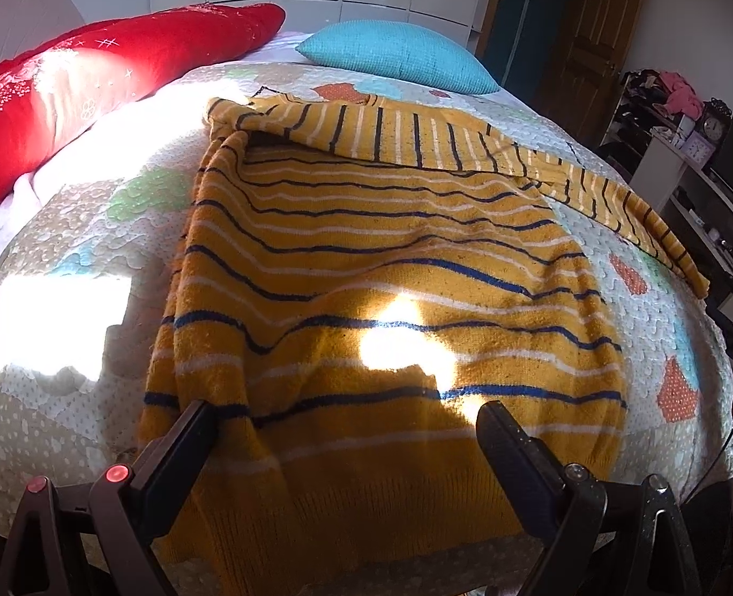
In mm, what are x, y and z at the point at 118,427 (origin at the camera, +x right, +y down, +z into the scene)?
(-115, 60, 113)

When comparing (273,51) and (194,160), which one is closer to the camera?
(194,160)

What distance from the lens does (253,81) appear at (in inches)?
18.19

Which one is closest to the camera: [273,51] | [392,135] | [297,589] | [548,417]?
[297,589]

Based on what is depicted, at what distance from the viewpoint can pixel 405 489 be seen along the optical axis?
12.1 cm

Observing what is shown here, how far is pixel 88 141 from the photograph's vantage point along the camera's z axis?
0.299 meters

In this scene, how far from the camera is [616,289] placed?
0.256 meters

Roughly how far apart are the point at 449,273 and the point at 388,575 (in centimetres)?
15.8

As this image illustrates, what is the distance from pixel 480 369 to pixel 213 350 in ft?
0.407

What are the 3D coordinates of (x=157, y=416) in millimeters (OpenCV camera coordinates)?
(-84, 48, 107)

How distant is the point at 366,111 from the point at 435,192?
139 mm

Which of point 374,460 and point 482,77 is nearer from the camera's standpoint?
point 374,460

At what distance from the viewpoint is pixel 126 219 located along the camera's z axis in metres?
0.205

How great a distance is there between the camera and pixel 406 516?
4.56 inches

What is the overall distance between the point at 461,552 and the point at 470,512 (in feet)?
0.068

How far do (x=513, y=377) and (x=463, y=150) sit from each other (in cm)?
26.7

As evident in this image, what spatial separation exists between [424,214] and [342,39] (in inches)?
21.27

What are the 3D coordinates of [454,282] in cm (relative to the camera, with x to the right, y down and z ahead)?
(5.0, -0.9, 18.3)

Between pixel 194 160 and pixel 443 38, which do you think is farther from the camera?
pixel 443 38

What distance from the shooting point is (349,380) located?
0.461ft

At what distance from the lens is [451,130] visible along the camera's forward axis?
13.30 inches

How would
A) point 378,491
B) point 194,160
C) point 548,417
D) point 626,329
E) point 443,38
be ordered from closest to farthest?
point 378,491 < point 548,417 < point 626,329 < point 194,160 < point 443,38

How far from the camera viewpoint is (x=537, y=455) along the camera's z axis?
0.248 feet
